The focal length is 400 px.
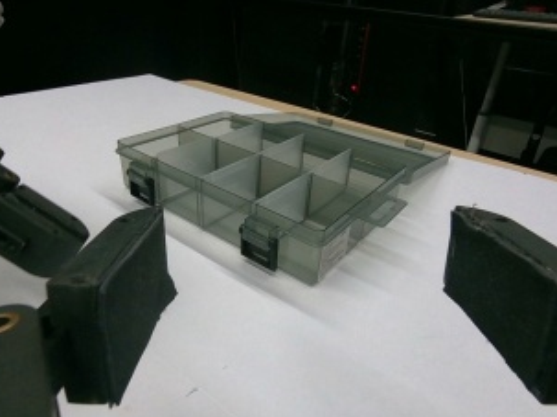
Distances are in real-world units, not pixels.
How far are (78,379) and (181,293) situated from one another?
0.552 feet

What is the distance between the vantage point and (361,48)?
202.9cm

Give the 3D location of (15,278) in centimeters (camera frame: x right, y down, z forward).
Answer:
(-15.5, 4.1, 23.3)

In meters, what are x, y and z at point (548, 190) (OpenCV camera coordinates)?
(0.259, -0.018, 0.384)

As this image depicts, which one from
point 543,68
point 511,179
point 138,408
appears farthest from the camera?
point 543,68

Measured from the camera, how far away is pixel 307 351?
0.201 meters

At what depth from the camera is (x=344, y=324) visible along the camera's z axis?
8.64 inches

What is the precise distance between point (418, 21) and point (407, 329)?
1.166 m

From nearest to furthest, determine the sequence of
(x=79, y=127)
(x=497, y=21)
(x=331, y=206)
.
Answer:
(x=331, y=206) < (x=79, y=127) < (x=497, y=21)

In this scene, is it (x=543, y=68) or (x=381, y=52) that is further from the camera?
(x=381, y=52)

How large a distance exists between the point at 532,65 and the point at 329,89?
93.7 centimetres

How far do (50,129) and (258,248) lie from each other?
13.05 inches

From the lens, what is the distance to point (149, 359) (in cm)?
19.1

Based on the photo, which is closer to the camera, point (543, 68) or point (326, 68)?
point (543, 68)

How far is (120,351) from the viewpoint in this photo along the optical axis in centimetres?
7.0

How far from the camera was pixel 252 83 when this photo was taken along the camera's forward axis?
2.276m

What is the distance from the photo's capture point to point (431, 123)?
2.015 meters

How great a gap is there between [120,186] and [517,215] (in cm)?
33.7

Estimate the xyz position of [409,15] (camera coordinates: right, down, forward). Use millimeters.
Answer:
(381, -564, 1163)

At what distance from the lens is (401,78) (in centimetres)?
200.4

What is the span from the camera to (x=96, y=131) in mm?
443

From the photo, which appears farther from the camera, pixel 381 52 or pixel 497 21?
pixel 381 52

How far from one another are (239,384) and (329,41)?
2109 millimetres
